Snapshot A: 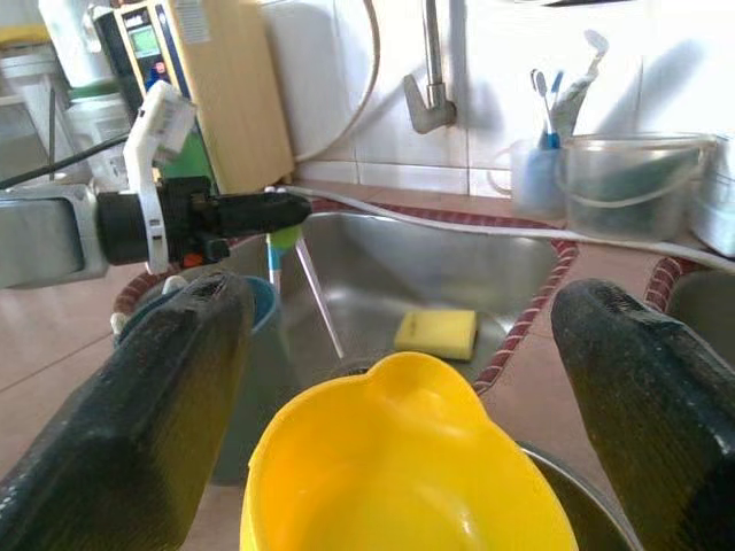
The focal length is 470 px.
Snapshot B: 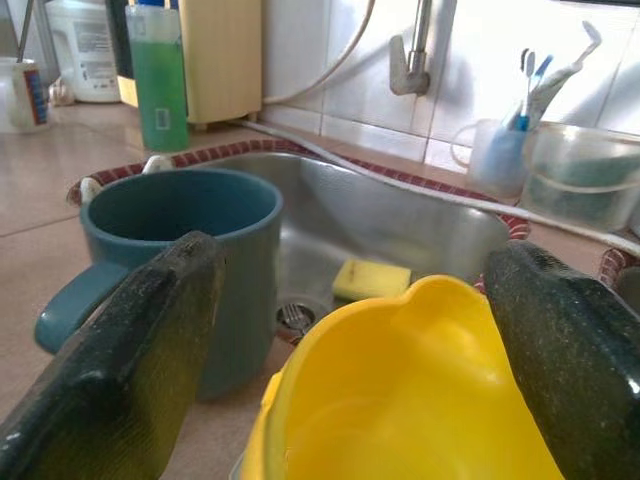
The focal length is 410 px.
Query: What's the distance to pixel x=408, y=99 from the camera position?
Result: 57.7 cm, roughly.
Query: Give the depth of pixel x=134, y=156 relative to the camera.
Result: It's roughly 52.3 cm from the lens.
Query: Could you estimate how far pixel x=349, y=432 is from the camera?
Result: About 13.5 cm from the camera.
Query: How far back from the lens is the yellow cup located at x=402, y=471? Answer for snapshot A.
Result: I'd say 18.8 cm.
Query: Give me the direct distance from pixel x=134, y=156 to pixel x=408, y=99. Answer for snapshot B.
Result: approx 38.6 cm
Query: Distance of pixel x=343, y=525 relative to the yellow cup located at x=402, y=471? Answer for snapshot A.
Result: Roughly 3.2 cm.
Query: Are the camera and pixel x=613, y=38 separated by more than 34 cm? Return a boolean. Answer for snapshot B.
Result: true
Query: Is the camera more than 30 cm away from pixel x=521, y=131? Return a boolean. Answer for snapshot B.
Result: true
